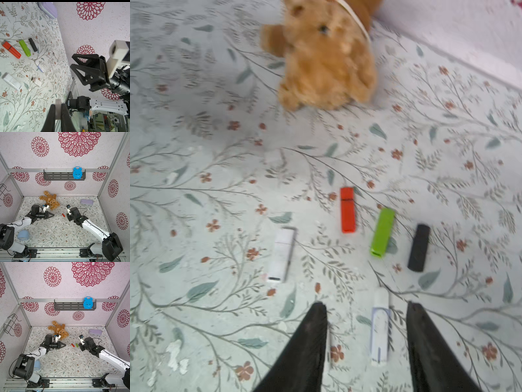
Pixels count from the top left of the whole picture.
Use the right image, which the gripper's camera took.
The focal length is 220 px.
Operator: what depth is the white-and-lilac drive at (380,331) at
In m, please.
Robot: 0.222
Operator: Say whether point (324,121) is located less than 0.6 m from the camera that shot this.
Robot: yes
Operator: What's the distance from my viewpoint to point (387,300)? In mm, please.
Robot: 235
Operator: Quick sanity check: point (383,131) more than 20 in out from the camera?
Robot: no
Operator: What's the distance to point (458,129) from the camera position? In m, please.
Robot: 0.315
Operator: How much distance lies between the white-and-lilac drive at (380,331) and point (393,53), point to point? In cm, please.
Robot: 41.5
